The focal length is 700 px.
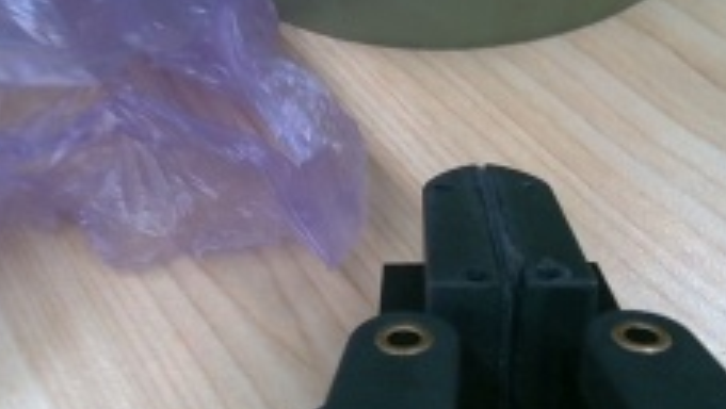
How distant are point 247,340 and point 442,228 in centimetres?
5.5

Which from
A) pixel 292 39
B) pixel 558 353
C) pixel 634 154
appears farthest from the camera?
pixel 292 39

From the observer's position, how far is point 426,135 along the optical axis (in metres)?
0.150

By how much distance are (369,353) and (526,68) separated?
0.352 feet

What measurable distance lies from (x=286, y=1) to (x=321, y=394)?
9.0 centimetres

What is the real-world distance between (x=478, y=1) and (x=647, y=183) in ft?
0.174

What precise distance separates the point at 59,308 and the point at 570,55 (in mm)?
120

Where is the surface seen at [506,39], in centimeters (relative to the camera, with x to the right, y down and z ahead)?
(3.4, -3.9, 15.9)

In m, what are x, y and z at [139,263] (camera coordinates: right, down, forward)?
(-0.040, 0.010, 0.129)

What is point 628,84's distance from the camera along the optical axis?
15.3cm

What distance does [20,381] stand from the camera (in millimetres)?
127

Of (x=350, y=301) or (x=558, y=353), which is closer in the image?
(x=558, y=353)

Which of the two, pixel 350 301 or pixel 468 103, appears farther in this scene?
pixel 468 103

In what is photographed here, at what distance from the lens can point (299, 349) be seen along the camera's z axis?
0.127 m

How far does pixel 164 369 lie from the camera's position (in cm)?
12.6

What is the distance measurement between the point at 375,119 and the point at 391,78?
0.012m

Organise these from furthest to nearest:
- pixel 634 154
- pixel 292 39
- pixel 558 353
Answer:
pixel 292 39 → pixel 634 154 → pixel 558 353

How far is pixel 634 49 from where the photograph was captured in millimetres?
158

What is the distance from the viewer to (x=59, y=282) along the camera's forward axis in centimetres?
13.7

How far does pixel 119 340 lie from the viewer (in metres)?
0.130

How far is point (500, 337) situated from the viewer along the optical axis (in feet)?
0.252

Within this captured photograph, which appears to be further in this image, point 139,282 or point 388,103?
point 388,103

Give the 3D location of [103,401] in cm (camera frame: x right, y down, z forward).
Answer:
(-4.4, 3.3, 12.4)
